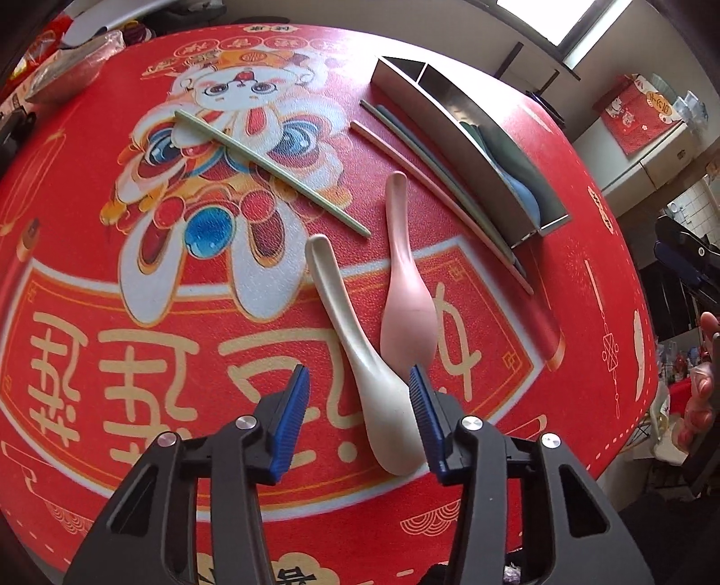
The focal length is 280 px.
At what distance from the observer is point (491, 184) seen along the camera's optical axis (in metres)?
0.209

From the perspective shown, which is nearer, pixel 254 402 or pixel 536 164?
pixel 254 402

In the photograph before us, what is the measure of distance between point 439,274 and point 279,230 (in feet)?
0.373

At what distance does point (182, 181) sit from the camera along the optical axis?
0.527ft

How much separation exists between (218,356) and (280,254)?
7.0 cm

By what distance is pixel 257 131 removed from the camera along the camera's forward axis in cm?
19.4

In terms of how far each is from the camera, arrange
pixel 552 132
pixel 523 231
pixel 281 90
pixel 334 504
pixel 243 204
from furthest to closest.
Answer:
pixel 552 132
pixel 281 90
pixel 523 231
pixel 243 204
pixel 334 504

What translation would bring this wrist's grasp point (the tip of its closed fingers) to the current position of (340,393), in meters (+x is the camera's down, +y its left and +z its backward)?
(0.017, 0.009, -0.016)

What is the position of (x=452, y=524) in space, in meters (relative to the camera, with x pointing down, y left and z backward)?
(0.151, -0.063, -0.132)

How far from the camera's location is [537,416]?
0.577 ft

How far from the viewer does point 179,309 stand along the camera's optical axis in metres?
0.135

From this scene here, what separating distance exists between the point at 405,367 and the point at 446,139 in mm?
218

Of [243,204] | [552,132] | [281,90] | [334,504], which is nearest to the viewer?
[334,504]

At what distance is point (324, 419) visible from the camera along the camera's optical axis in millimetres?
139

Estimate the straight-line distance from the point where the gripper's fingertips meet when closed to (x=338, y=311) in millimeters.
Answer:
38

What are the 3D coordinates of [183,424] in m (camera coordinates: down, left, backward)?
(0.067, 0.093, -0.116)

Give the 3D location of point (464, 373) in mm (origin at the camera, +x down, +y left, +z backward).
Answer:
(49, -71, -171)

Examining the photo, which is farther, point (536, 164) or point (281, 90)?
point (536, 164)

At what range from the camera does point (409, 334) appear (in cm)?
15.0

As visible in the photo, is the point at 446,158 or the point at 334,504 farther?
the point at 446,158

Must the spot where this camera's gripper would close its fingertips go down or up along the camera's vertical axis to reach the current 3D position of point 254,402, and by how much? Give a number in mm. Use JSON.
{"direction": "down", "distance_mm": 20}

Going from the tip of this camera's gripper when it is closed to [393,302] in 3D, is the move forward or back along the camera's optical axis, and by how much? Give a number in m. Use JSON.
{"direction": "forward", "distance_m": 0.027}

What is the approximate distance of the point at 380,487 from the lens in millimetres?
133

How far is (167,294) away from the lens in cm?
13.6

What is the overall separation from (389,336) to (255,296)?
7.9cm

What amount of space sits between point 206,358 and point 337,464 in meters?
0.091

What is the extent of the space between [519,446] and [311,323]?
12.1 cm
